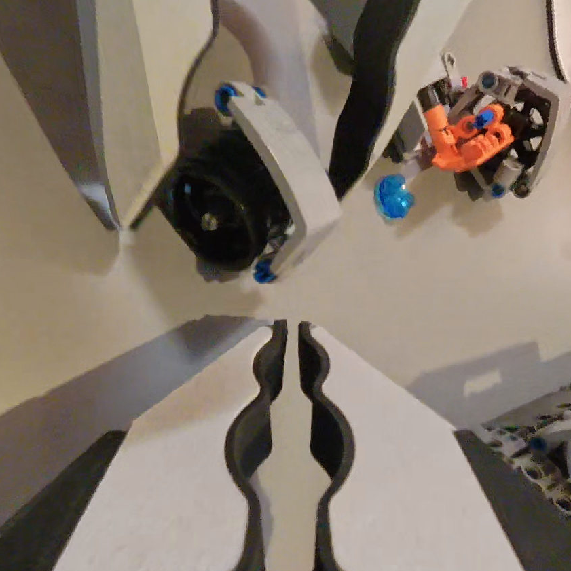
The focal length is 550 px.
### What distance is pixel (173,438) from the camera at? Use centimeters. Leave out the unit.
8.9

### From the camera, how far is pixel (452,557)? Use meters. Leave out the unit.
0.067

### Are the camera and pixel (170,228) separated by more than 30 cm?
Nope.

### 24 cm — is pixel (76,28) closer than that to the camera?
Yep.

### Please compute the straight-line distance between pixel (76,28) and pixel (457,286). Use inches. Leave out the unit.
6.1

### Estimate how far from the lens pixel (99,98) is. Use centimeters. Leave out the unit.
11.9

